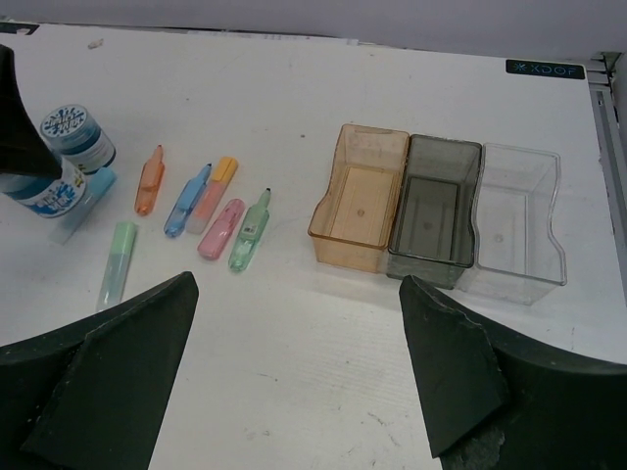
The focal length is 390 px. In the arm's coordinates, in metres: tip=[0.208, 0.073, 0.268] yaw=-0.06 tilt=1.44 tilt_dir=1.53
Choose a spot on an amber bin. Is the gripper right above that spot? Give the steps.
Amber bin: at (349, 230)
Where the gripper would land: (332, 398)
Gap right in the picture ≈ 0.023 m
Gap up in the picture ≈ 0.190 m
Picture right, in the arm's axes = (cos(yaw), sin(yaw)) = (cos(-0.06), sin(-0.06)) = (0.998, -0.060)
Picture up, in the arm's axes = (-sin(yaw), cos(yaw)) = (0.060, 0.998)
Move = gap right × picture right + gap up × picture up = 0.023 × (0.998, -0.060) + 0.190 × (0.060, 0.998) = (0.034, 0.188) m
Goal = tip + move = (0.208, 0.073) + (0.034, 0.188) = (0.242, 0.261) m
Length of the move = √(0.034² + 0.188²) = 0.191 m
Lined up (within 0.02 m)? 0.191 ≥ 0.02, so no
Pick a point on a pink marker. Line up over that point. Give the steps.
Pink marker: at (212, 245)
Where the gripper would land: (332, 398)
Gap right in the picture ≈ -0.140 m
Gap up in the picture ≈ 0.169 m
Picture right, in the arm's axes = (cos(yaw), sin(yaw)) = (cos(-0.06), sin(-0.06)) = (0.998, -0.060)
Picture up, in the arm's axes = (-sin(yaw), cos(yaw)) = (0.060, 0.998)
Move = gap right × picture right + gap up × picture up = -0.140 × (0.998, -0.060) + 0.169 × (0.060, 0.998) = (-0.130, 0.177) m
Goal = tip + move = (0.208, 0.073) + (-0.130, 0.177) = (0.078, 0.250) m
Length of the move = √((-0.130)² + 0.177²) = 0.220 m
Lined up before the move (within 0.02 m)? 0.220 ≥ 0.02, so no
